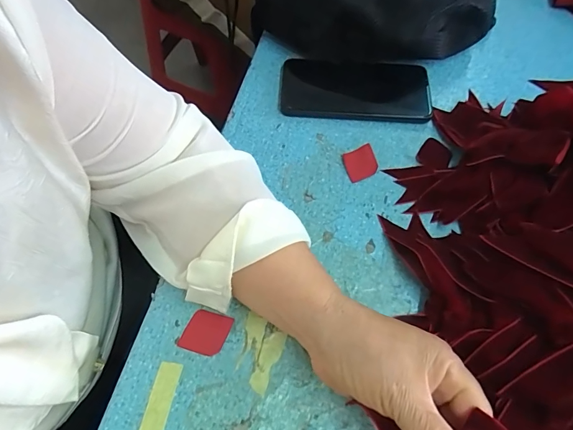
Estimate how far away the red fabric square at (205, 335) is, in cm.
31.3
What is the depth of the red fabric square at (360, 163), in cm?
38.7
